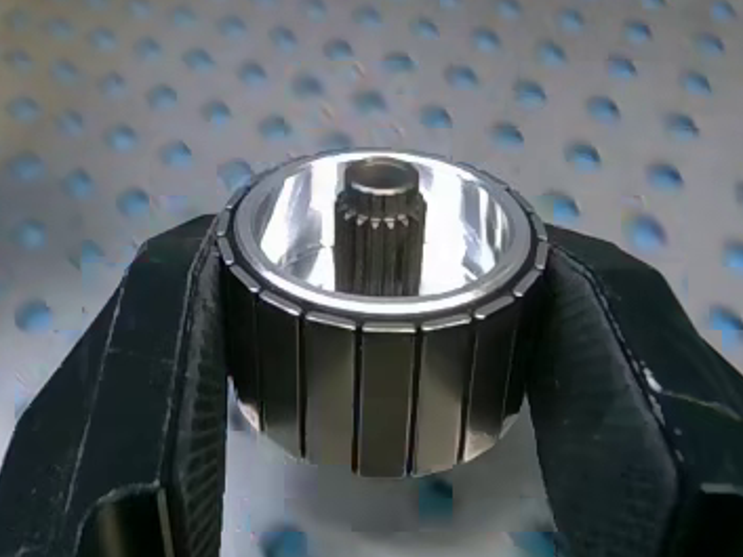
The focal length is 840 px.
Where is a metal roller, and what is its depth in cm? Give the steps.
Location: (384, 272)
Edges: (382, 154), (382, 476)
Size in the image = 476 - 154 = 322 px
Physical size ≈ 3.4 cm
Distance from the camera = focal length × physical size / size in the image = 840 × 3.4 / 322 = 8.9 cm
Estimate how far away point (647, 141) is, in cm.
15.8
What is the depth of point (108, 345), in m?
0.070
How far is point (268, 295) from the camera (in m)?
0.081
